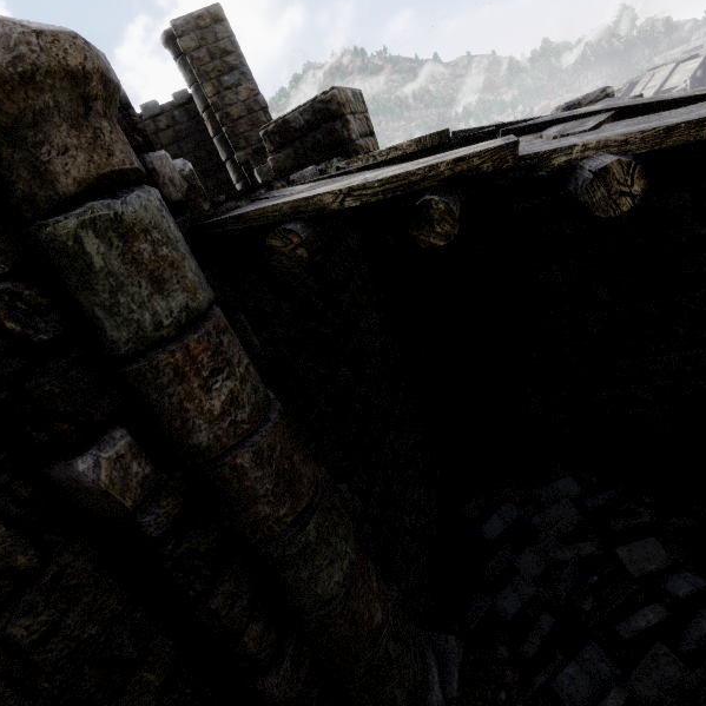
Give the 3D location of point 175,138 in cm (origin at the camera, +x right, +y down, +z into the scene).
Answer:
(-650, -783, 1365)

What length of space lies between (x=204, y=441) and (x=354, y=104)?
5458 millimetres

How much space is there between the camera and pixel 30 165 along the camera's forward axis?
136cm

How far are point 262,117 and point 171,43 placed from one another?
102 inches

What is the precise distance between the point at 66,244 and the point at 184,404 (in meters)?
0.79

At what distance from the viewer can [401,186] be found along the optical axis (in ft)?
5.88

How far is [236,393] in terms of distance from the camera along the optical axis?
187 cm

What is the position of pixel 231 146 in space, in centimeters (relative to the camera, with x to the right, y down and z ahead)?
(-325, -553, 1003)

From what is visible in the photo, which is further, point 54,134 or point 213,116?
point 213,116

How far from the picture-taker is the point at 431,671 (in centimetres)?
321

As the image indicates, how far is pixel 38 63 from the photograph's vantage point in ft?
4.16

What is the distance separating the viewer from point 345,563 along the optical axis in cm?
241

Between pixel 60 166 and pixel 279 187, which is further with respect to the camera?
pixel 279 187

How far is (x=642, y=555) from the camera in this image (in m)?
5.19

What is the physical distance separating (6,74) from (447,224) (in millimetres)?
1686

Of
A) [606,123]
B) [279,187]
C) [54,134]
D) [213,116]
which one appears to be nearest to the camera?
[54,134]

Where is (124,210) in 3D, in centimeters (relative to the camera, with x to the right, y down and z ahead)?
(-94, -59, 154)

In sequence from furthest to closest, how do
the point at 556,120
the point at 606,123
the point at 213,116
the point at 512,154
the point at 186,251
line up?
the point at 213,116, the point at 556,120, the point at 606,123, the point at 186,251, the point at 512,154

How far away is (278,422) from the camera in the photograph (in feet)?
6.97

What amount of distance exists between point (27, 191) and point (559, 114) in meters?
3.45

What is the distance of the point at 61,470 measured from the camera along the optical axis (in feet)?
4.94

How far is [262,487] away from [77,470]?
826mm
